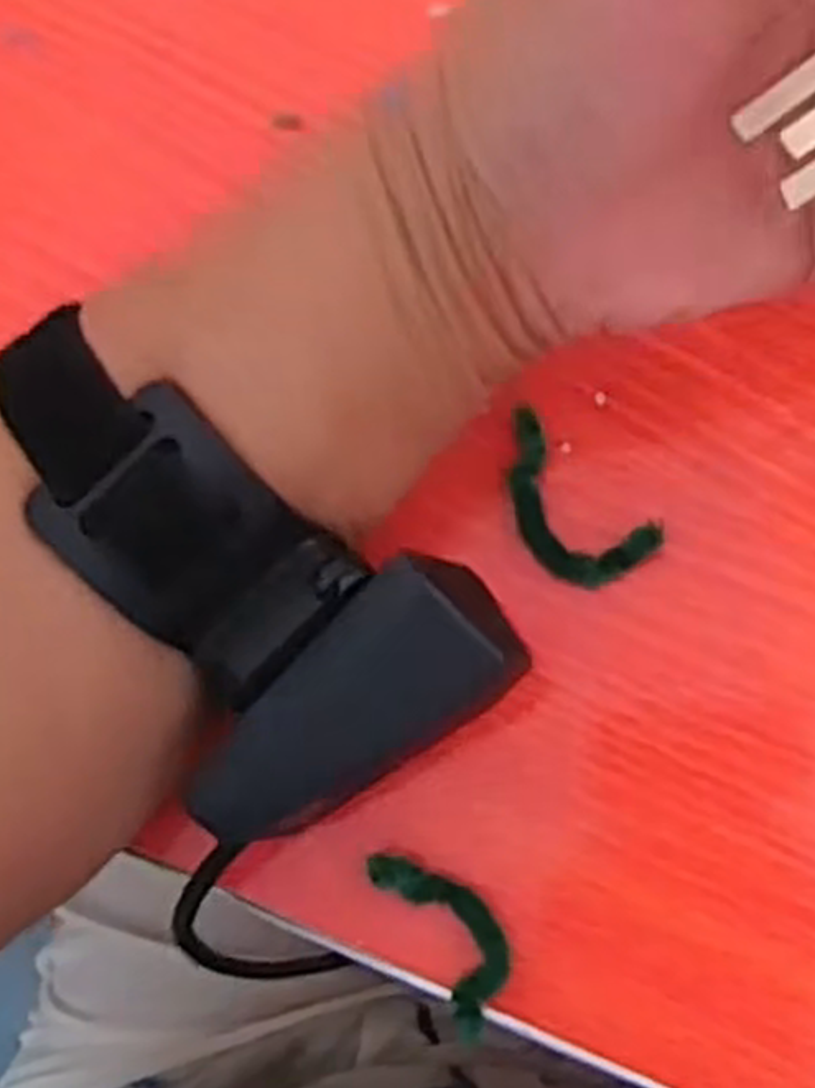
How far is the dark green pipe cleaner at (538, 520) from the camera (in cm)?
28.9
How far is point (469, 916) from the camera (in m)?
0.280
